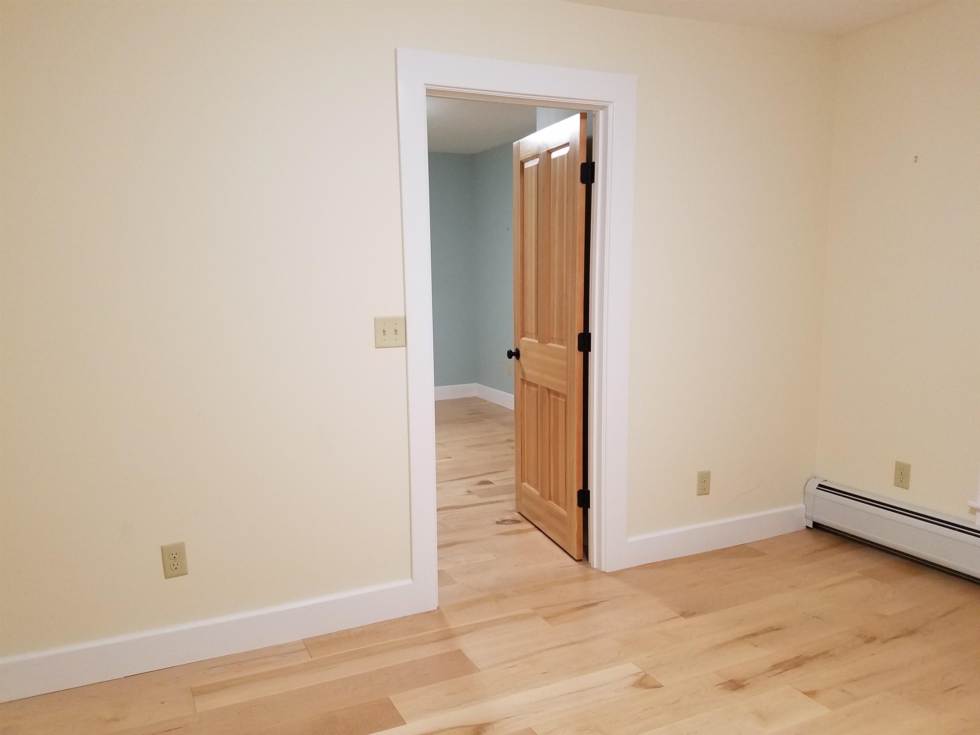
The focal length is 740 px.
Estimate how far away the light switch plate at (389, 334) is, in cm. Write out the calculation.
Edges: (374, 332), (405, 332)
Physical size ≈ 11.7 cm
Size in the image = 405 - 374 = 31 px
Depth = focal length * physical size / size in the image = 740 * 11.7 / 31 = 279.3 cm
